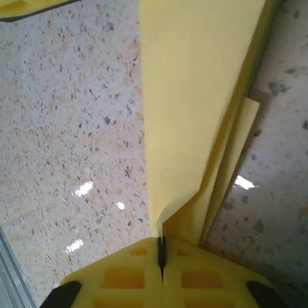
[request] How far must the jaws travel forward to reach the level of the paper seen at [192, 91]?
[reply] 0.006 m along the approach axis.
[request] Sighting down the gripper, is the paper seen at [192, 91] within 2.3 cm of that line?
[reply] No
